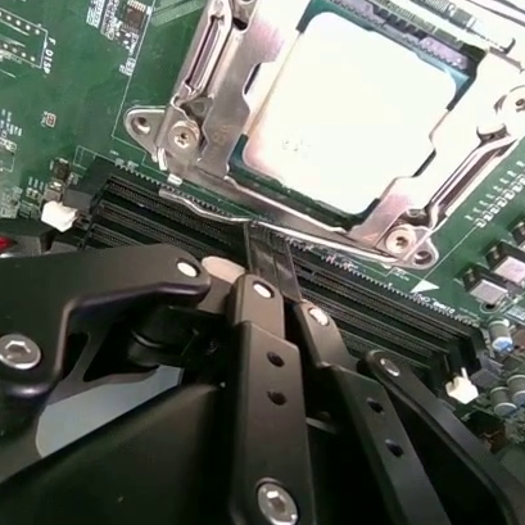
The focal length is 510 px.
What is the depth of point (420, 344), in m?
0.177
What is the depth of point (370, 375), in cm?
11.4
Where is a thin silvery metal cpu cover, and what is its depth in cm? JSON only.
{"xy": [507, 116], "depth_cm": 12.0}
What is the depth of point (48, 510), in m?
0.057
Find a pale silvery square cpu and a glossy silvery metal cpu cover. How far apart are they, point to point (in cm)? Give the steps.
Pale silvery square cpu: pixel (361, 108), depth ≈ 12.3 cm
Glossy silvery metal cpu cover: pixel (475, 135), depth ≈ 12.5 cm
Difference across the image ≈ 2.9 cm
Depth difference = 12.5 - 12.3 = 0.2 cm
Straight-line distance = √(difference across the image² + depth difference²) = √(2.9² + 0.2²) = 2.9 cm
